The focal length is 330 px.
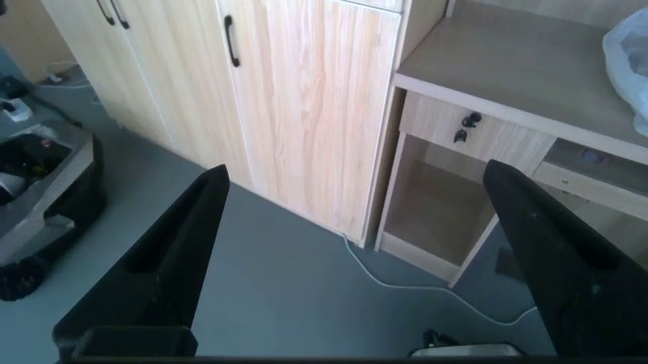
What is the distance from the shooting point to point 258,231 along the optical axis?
1208 mm

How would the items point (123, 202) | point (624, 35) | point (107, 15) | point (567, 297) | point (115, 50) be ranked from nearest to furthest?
point (567, 297), point (624, 35), point (107, 15), point (115, 50), point (123, 202)

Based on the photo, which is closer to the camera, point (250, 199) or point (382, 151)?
point (382, 151)

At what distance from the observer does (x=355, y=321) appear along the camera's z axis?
102.1 centimetres

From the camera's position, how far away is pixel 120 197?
1.278m

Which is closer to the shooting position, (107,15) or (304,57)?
(304,57)

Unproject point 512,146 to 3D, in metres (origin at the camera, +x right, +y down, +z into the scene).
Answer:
(0.380, -0.089, 0.657)

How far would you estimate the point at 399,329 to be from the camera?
100.8cm

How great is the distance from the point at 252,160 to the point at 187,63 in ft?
1.132

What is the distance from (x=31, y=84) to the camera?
1.675 meters

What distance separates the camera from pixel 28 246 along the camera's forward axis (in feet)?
3.284

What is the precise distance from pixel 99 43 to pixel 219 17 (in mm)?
605

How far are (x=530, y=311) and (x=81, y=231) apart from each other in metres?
1.516

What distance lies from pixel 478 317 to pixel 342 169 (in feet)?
2.067

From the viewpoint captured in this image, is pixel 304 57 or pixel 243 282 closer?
pixel 304 57

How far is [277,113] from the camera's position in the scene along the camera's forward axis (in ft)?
2.953

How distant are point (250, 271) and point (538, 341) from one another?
2.978 feet

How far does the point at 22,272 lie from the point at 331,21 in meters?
1.156

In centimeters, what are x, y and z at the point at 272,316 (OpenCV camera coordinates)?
(-14.8, 38.8, 102.5)

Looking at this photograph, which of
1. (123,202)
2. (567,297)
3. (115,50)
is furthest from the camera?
(123,202)

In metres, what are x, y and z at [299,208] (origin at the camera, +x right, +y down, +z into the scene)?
(-0.076, 0.064, 1.160)

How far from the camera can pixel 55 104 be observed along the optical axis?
5.264 ft

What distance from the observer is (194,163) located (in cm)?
138.1
